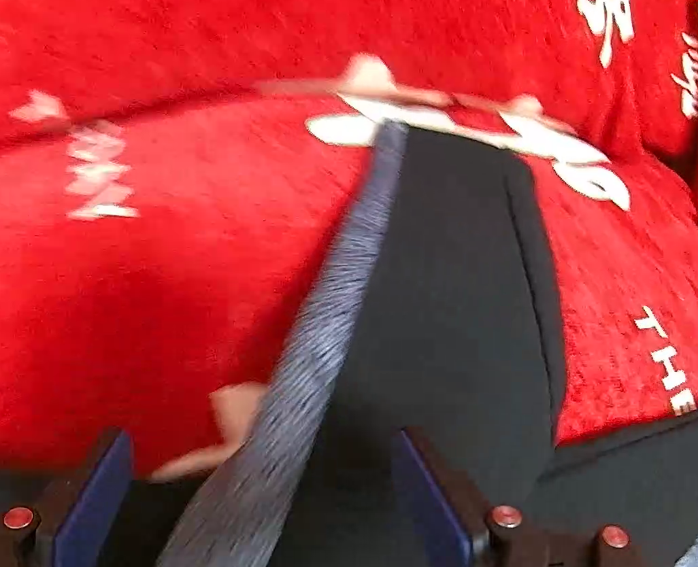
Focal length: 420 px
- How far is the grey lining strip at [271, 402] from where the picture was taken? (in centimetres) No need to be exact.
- 15 centimetres.
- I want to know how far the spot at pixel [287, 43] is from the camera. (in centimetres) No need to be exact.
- 28 centimetres.
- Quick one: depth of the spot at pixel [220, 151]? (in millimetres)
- 276 millimetres.
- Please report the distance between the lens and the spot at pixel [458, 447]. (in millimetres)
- 171 millimetres.
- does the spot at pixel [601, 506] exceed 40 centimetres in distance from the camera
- Nope.
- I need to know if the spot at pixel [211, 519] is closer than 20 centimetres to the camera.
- Yep.
